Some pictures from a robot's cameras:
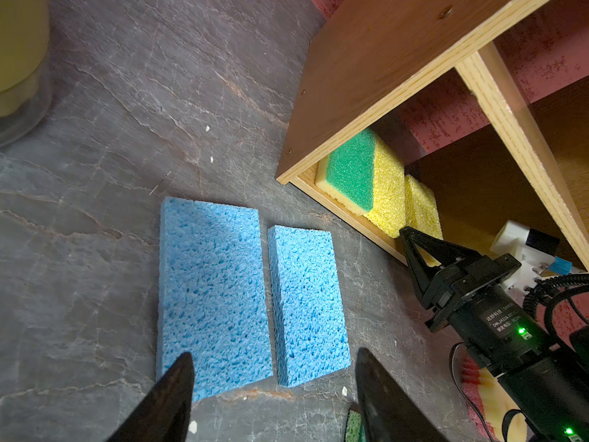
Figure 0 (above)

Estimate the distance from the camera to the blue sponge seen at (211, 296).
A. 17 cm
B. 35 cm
A
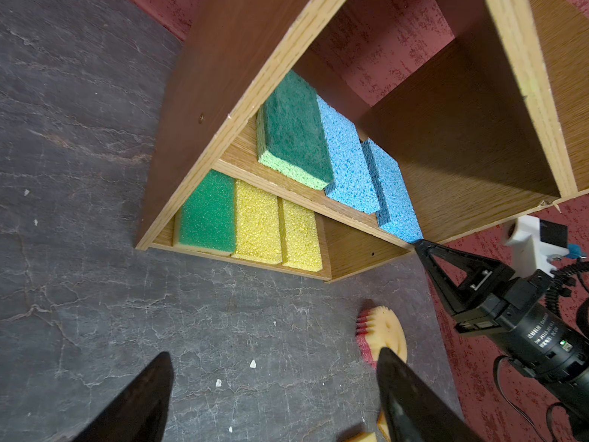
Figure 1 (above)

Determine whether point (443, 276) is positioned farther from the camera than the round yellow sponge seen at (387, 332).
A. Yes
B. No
B
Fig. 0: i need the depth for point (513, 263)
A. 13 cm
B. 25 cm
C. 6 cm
B
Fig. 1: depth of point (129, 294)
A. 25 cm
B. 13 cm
A
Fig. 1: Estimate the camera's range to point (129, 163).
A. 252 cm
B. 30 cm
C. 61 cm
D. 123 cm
B
